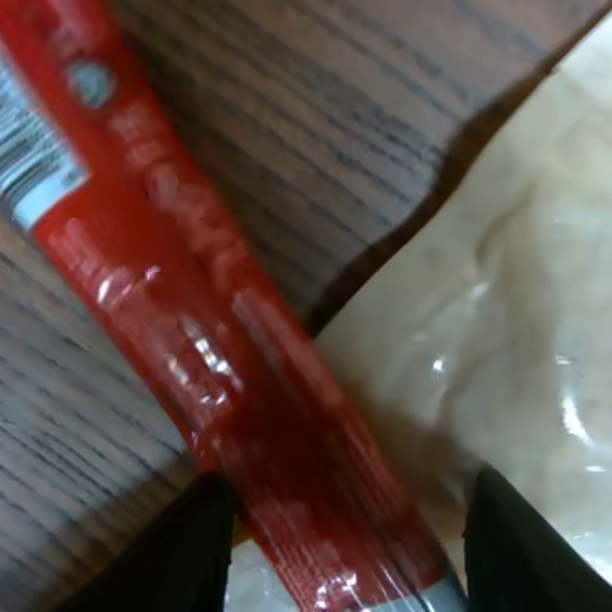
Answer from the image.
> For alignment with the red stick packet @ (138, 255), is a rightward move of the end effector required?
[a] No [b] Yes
a
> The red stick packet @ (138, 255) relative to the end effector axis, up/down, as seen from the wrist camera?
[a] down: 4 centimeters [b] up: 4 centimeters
b
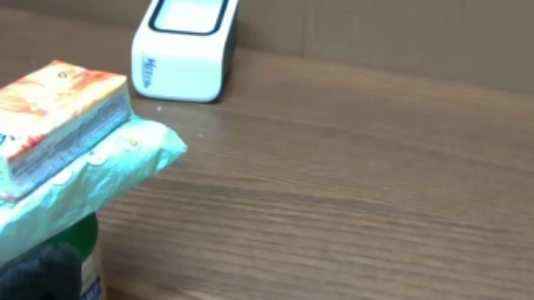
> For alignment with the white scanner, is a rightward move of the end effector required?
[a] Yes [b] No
b
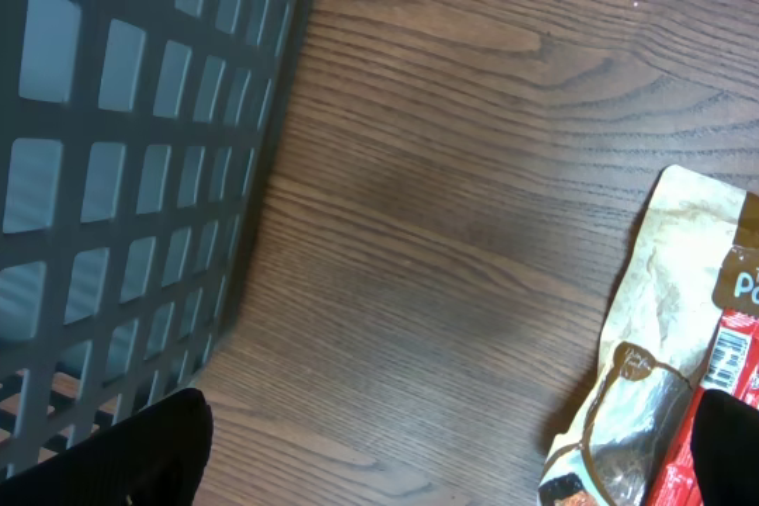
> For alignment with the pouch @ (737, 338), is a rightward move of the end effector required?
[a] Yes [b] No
a
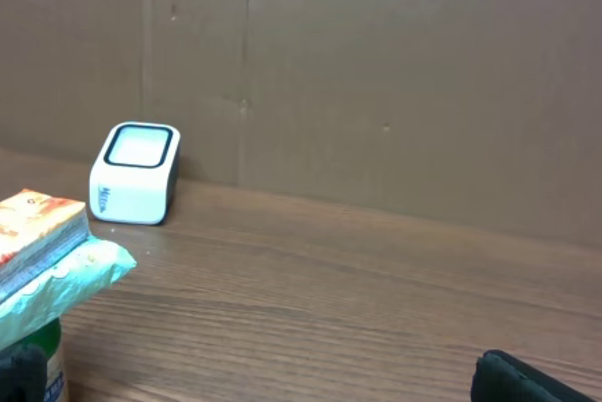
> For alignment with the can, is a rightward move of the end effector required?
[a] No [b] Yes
a
